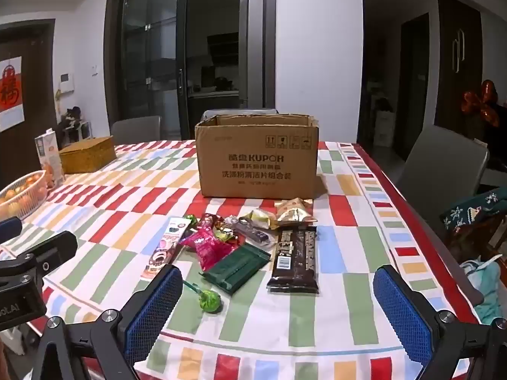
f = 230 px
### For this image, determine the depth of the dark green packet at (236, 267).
29.6 cm

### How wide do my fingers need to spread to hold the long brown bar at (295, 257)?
5.6 cm

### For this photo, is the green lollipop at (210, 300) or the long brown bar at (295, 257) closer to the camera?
the green lollipop

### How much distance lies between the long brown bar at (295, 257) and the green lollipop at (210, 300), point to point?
12.7 cm

